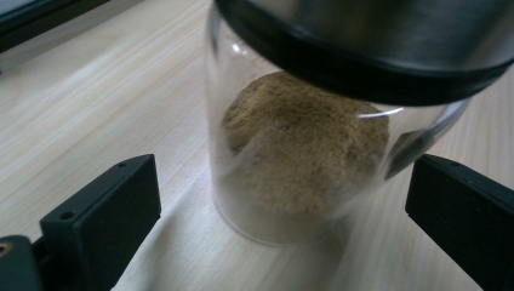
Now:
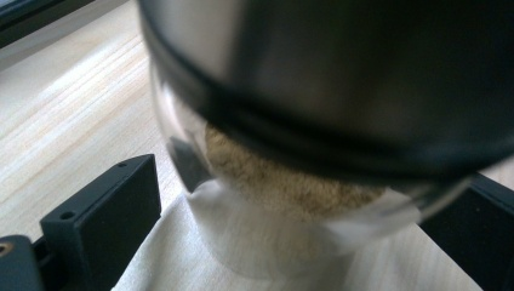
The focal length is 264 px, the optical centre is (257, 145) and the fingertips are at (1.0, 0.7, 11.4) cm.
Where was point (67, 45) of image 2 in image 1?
[89, 39]
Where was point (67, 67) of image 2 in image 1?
[90, 58]
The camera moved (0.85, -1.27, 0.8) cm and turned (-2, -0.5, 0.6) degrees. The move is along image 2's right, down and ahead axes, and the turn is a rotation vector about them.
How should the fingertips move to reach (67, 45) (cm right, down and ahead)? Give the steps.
In image 1: (89, 39)
Lens distortion: small
Corrected for the turn = (89, 39) rotated by (2, 0.5, -0.6) degrees = (89, 31)
Shift in x = 89 - 67 = 22 px
Pixels from centre = 89 - 257 = -168 px
Depth = (focal length · move right - pixels from centre · move ahead) / shift = (264 · 0.85 - (-168) · 0.8) / 22 = (224.4 - (-134.4)) / 22 = 358.8 / 22 = 16.3 cm
Right of the camera ≈ -11.9 cm
Down from the camera ≈ -6.3 cm
Offset = (right, down, depth) - fingertips = (-11.9, -6.3, 16.3) - (1.0, 0.7, 11.4) = (-12.9, -7.0, 4.9) cm
Would closing now pinch that exact spot? no
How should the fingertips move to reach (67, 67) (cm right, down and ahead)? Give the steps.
In image 1: (90, 58)
Lens distortion: small
Corrected for the turn = (90, 58) rotated by (2, 0.5, -0.6) degrees = (90, 50)
Shift in x = 90 - 67 = 23 px
Pixels from centre = 90 - 257 = -167 px
Depth = (focal length · move right - pixels from centre · move ahead) / shift = (264 · 0.85 - (-167) · 0.8) / 23 = (224.4 - (-133.6)) / 23 = 358 / 23 = 15.6 cm
Right of the camera ≈ -11.4 cm
Down from the camera ≈ -4.7 cm
Offset = (right, down, depth) - fingertips = (-11.4, -4.7, 15.6) - (1.0, 0.7, 11.4) = (-12.4, -5.4, 4.2) cm
Would closing now pinch that exact spot? no
